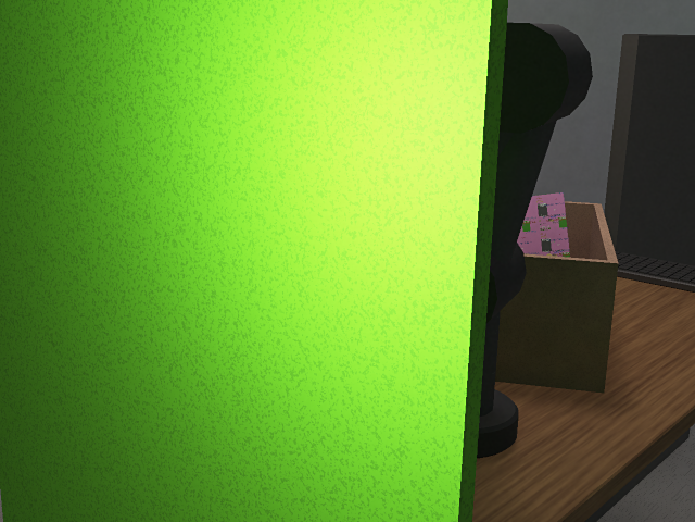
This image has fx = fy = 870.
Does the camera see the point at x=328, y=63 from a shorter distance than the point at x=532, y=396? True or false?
True.
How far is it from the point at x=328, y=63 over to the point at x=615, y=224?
157.7 centimetres.
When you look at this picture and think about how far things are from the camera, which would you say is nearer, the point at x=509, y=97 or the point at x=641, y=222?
The point at x=509, y=97.
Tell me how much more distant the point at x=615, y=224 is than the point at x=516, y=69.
126.7 centimetres.
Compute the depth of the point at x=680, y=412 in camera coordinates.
104.4 centimetres.
